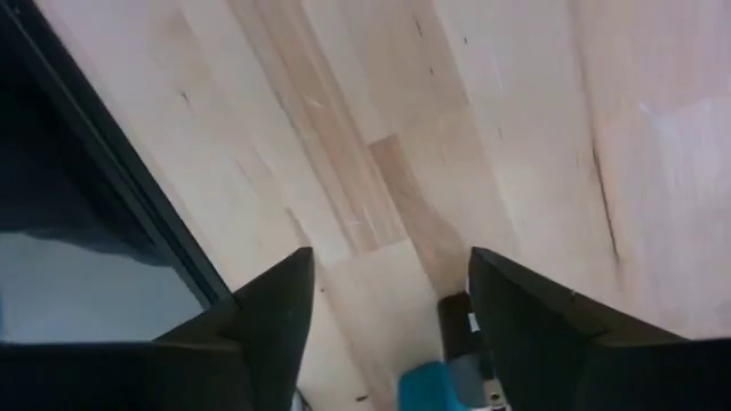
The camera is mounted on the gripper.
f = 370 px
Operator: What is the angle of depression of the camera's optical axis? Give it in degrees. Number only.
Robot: 66
